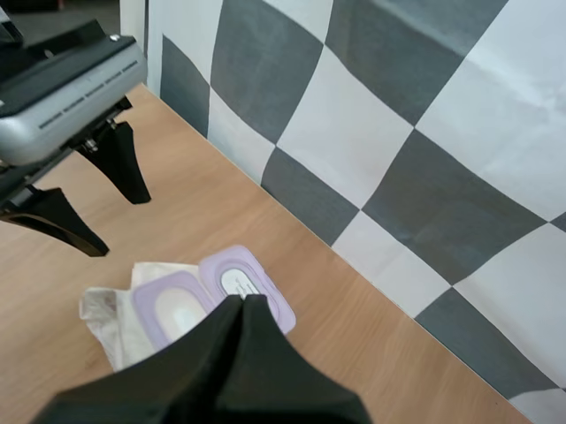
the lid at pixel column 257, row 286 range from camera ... 0.371 m
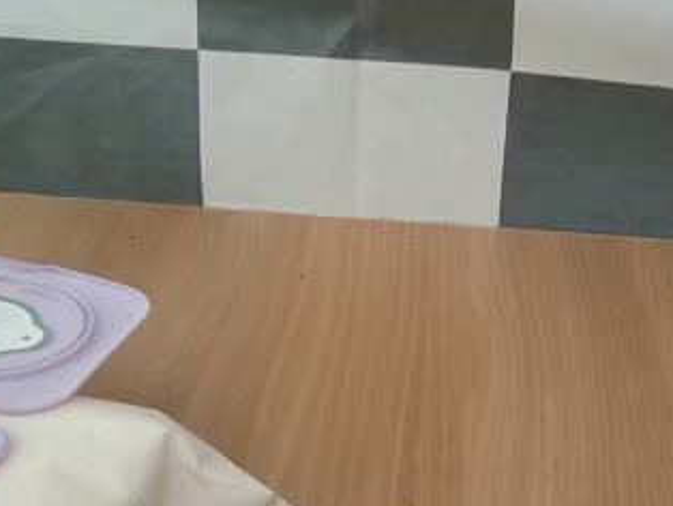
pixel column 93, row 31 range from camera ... 0.432 m
